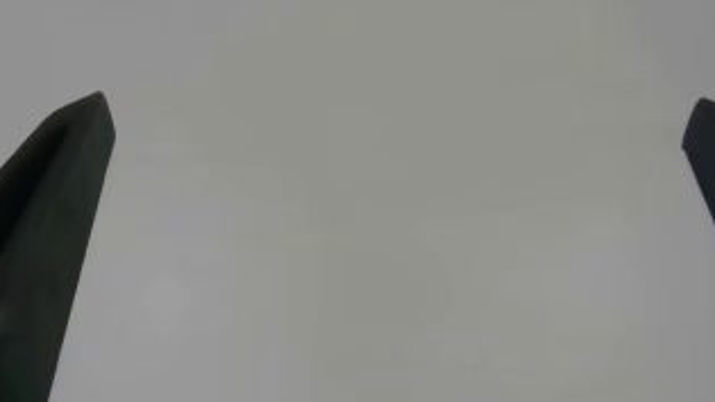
Q: Tell me the distance from the viewpoint to the point at (178, 137).
A: approx. 13.0in
Q: Tell me the distance from the viewpoint to the point at (523, 35).
A: approx. 15.3in
Q: Tell me the distance from the viewpoint to the point at (366, 273).
A: approx. 11.1in
Q: Tell me the distance from the viewpoint to the point at (282, 339).
A: approx. 10.3in
